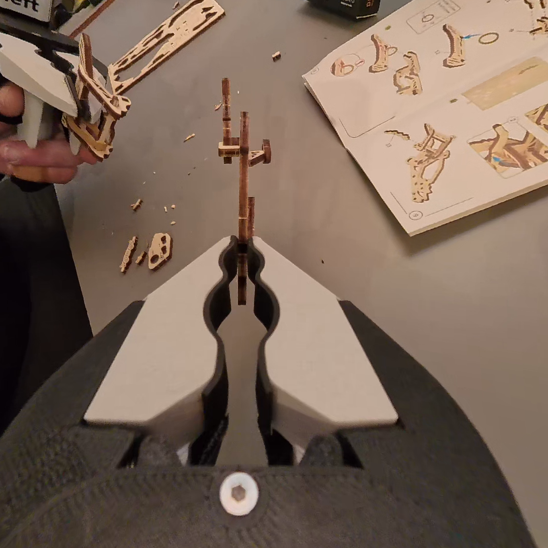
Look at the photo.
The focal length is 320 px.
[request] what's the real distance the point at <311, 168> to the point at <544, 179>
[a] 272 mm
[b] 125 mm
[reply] [b] 125 mm
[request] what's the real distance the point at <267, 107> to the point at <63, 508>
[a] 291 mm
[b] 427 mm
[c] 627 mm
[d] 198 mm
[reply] [a] 291 mm
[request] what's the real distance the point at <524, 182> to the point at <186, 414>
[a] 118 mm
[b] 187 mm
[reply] [b] 187 mm
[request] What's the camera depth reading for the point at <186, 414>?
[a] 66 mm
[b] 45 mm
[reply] [a] 66 mm
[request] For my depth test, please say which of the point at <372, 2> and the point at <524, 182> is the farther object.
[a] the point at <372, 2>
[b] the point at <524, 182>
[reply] [a] the point at <372, 2>
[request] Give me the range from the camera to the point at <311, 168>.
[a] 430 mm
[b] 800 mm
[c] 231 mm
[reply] [c] 231 mm
